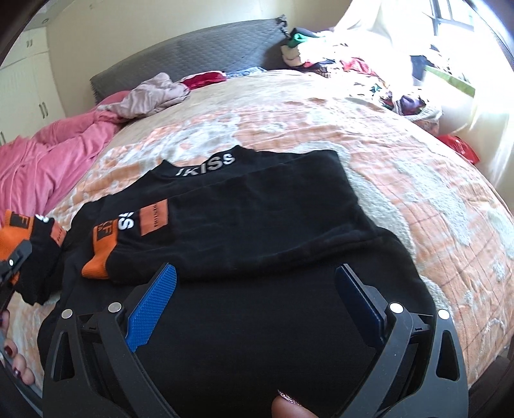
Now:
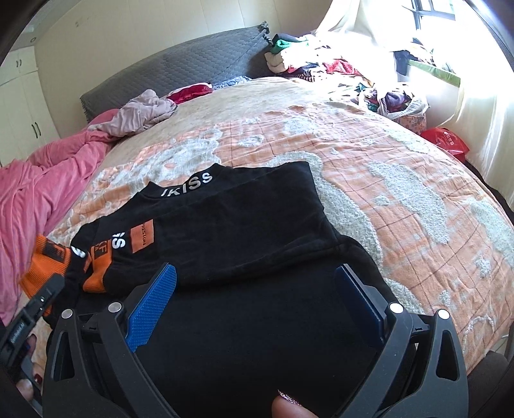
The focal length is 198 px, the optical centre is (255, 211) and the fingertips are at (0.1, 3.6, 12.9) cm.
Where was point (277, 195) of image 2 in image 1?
[308, 181]
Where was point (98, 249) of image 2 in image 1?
[102, 230]
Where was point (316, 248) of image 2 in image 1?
[355, 238]
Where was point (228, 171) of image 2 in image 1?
[251, 154]
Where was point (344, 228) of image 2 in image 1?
[378, 221]
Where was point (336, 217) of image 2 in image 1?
[369, 209]
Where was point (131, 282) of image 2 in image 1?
[139, 269]
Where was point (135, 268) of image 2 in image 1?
[144, 253]
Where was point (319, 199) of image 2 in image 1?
[352, 189]
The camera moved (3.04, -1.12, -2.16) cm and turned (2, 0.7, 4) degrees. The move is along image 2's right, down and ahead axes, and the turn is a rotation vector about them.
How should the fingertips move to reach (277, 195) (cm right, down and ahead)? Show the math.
Same point in image 1: (308, 181)
Lens distortion: too large to triangulate
Estimated depth ≈ 25.1 cm
Right of the camera = (x - centre x) × depth / focal length = (277 - 255) × 25.1 / 198 = 2.8 cm
Down from the camera = (y - centre y) × depth / focal length = (195 - 211) × 25.1 / 198 = -2.0 cm
From the fingertips = (right, down, depth) - fingertips = (2.8, -2.0, 25.1) - (0.1, 3.6, 12.9) = (2.7, -5.6, 12.2) cm
Between the fingers? no
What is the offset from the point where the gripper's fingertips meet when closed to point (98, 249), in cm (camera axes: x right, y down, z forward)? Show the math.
Same point in image 1: (102, 230)
Lens distortion: too large to triangulate
Estimated depth ≈ 22.9 cm
Right of the camera ≈ -24.1 cm
Down from the camera ≈ 6.0 cm
From the fingertips = (right, down, depth) - fingertips = (-24.1, 6.0, 22.9) - (0.1, 3.6, 12.9) = (-24.2, 2.4, 10.0) cm
Between the fingers? no
